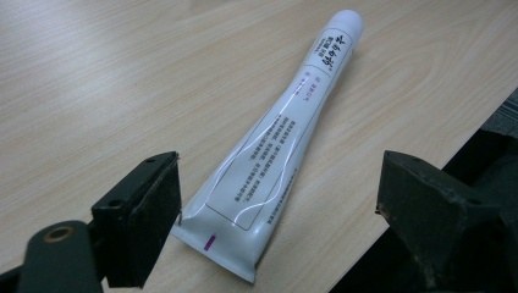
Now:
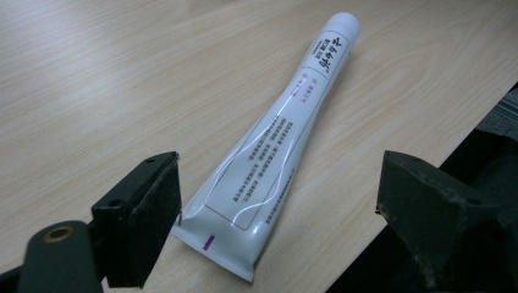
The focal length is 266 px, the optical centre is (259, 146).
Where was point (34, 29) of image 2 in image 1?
[35, 26]
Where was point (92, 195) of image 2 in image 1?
[92, 195]
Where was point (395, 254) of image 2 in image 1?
[398, 255]
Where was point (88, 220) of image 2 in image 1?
[88, 220]
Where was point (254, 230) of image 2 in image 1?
[256, 230]
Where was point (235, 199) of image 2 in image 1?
[236, 199]
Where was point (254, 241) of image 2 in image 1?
[256, 241]
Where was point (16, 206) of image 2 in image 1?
[16, 205]
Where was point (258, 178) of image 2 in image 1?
[260, 178]
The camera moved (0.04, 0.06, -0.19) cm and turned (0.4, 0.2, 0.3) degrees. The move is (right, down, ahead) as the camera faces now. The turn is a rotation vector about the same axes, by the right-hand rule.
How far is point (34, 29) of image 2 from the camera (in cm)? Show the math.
In image 1: (35, 26)
Lens distortion: small
Corrected for the turn = (35, 26) rotated by (-0.4, -0.2, -0.3) degrees = (33, 29)
Disparity in x = 33 − 34 = -1 px, too small to triangulate
Depth by eye ≈ 24.2 cm
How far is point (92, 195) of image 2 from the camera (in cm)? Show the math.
In image 1: (92, 195)
Lens distortion: small
Corrected for the turn = (92, 195) rotated by (-0.4, -0.2, -0.3) degrees = (91, 198)
Disparity in y = 198 − 195 = 3 px, too small to triangulate
Depth by eye ≈ 14.9 cm
